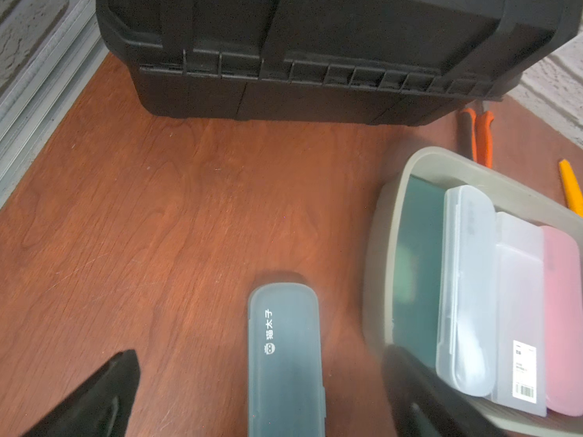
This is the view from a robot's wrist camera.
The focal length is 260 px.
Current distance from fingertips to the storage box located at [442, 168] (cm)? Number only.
34.5
